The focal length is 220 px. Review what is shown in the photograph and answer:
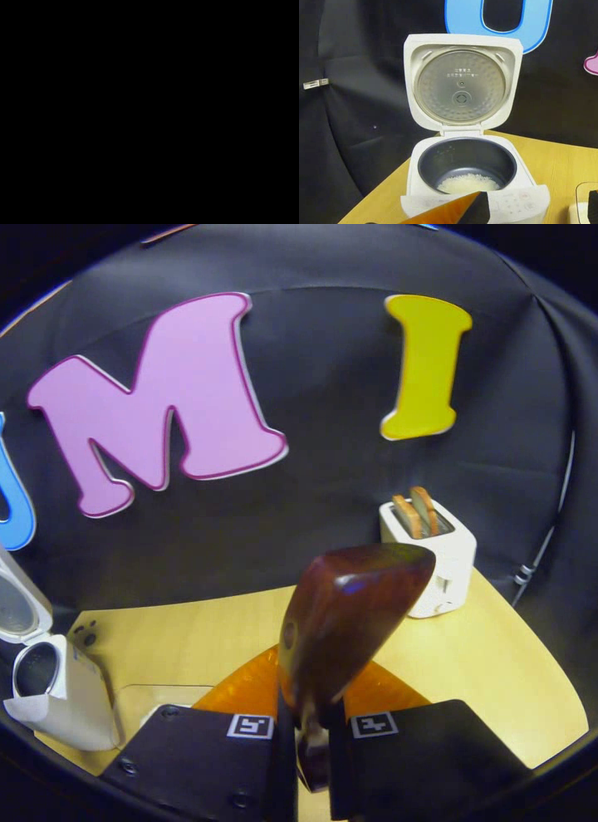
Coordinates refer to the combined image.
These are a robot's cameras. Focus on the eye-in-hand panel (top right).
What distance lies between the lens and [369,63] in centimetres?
76.2

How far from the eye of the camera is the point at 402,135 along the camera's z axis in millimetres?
907

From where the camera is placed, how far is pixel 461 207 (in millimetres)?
130

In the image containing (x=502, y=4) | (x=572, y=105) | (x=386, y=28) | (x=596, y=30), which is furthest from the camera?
(x=386, y=28)

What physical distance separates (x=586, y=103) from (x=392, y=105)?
69.2 cm

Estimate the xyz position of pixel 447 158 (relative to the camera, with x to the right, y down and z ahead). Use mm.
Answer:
(-9, 126, 523)

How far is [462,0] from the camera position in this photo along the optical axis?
0.506 metres

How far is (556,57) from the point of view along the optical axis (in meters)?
0.477

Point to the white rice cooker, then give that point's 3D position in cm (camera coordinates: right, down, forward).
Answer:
(475,184), at (5.3, 19.9, 50.0)

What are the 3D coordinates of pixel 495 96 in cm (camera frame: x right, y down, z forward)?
(10.6, -4.0, 47.7)

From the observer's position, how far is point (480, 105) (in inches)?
19.41

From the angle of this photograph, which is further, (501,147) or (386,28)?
(386,28)

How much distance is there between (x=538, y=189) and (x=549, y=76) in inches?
14.47

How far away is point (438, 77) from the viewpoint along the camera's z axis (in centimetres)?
44.6

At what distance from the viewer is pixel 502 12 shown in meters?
0.480

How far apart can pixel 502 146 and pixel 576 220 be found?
256 mm

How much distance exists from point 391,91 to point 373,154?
0.992 ft

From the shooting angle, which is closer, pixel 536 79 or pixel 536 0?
pixel 536 0
